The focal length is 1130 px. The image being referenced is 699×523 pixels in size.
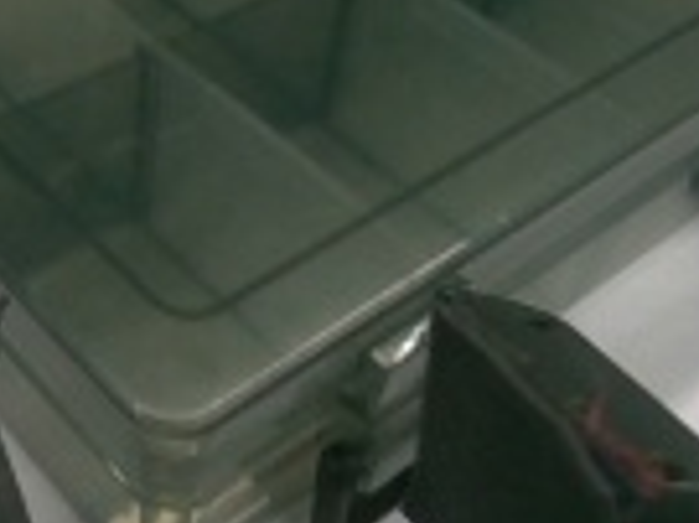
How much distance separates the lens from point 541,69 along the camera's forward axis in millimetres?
193

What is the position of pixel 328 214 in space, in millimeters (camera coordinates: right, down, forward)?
(-4, -6, 157)

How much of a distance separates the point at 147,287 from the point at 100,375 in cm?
1.5

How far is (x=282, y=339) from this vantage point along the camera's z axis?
0.141 metres

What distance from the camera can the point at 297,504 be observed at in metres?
0.180

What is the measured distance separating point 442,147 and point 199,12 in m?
0.054

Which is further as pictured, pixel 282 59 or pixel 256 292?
pixel 282 59

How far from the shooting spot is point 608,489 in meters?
0.078

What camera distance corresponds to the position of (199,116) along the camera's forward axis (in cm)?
17.1

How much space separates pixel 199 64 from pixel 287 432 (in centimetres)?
7.8

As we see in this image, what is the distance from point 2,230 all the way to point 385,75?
3.74 inches

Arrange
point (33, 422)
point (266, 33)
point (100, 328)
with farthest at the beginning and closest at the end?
point (266, 33) → point (33, 422) → point (100, 328)

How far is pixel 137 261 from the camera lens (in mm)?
146

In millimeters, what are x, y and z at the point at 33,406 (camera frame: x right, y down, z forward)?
(-46, 21, 160)

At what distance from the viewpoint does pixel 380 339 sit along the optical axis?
0.493 ft

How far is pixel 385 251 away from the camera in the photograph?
0.154 m

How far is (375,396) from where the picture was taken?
15.1cm

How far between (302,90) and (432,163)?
6.4 cm

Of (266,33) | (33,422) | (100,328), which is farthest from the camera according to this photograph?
(266,33)

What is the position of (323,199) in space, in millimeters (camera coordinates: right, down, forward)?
(-4, -8, 159)

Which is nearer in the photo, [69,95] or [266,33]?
[69,95]

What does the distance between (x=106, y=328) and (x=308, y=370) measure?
1.00 inches
